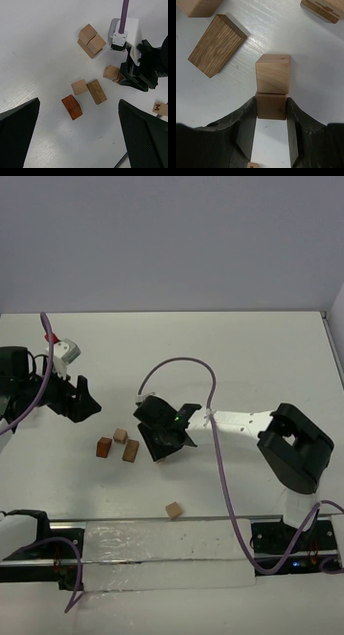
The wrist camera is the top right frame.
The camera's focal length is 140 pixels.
With 0.05 m more along my pointing direction, would I still be short of the oak cuboid located at <216, 45>? Return a boolean.
False
How long is a straight line from the fingertips to the paler wood block located at <273, 73>? [m] Leave out the unit.
0.042
Euclidean distance, fingertips → the tan wood block located at <271, 106>? [m] Leave out the unit.
0.018
Sideways move to line up with the oak cuboid located at <216, 45>, please. [m] Leave out the unit. Use signs: + is right.
-0.053
